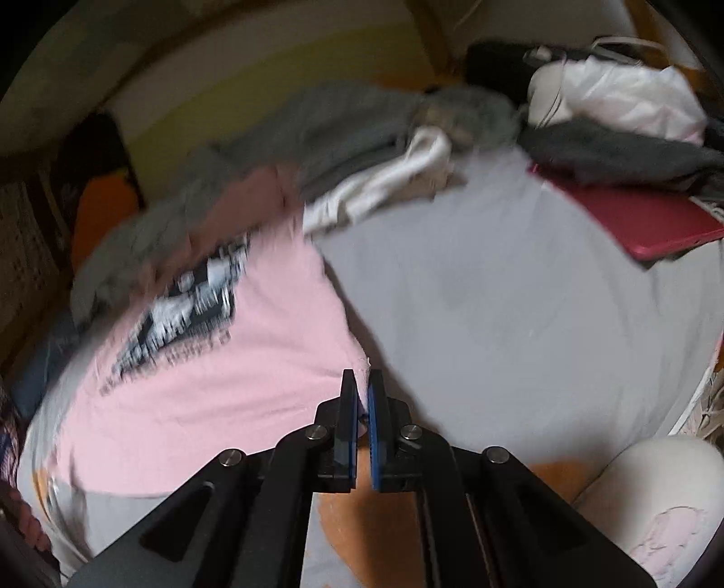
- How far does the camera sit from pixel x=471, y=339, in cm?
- About 15.0 centimeters
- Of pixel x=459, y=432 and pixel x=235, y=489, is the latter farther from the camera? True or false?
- False
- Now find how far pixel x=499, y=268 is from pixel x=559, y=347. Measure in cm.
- About 7.6 centimeters
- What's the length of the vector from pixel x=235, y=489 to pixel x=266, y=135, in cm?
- About 96.9 centimeters
